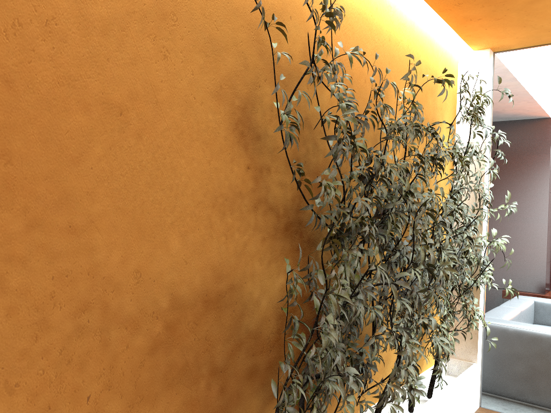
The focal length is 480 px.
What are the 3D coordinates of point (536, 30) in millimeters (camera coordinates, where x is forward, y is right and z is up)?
(3534, 1935, 1301)

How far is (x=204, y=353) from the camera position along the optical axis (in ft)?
5.96

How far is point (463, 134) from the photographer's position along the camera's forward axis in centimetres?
405

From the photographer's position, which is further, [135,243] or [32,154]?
[135,243]

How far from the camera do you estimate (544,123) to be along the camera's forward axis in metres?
6.50

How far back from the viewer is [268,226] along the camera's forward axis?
6.90ft

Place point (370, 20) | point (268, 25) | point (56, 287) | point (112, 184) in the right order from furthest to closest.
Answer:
point (370, 20)
point (268, 25)
point (112, 184)
point (56, 287)

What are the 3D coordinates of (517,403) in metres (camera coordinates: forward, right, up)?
(4.14, 2.10, -1.71)

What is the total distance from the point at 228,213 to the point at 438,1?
2221 millimetres

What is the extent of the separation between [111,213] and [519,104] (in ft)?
18.6

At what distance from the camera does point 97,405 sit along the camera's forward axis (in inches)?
57.6

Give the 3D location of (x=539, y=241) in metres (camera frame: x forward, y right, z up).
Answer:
(6.49, 3.60, -0.47)

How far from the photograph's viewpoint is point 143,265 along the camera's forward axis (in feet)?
5.19

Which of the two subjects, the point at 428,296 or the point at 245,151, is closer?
the point at 245,151

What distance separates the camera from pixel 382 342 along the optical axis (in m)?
2.78

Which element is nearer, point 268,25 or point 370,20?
point 268,25

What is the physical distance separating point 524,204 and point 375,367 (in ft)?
17.2

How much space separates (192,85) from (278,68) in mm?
538

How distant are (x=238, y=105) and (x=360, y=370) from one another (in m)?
1.41

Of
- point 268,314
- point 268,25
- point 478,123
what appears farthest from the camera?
point 478,123

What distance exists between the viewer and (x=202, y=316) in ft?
5.91

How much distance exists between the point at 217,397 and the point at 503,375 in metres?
3.31

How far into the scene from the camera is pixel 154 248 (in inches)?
63.6
